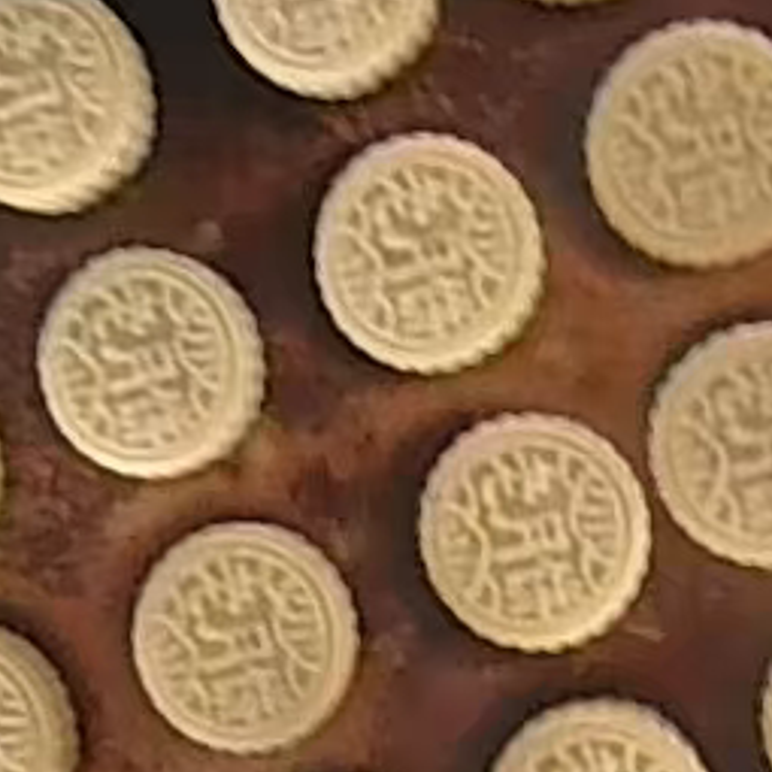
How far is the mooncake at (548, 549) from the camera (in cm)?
53.9
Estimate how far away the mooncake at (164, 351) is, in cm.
55.6
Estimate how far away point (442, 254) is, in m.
0.532
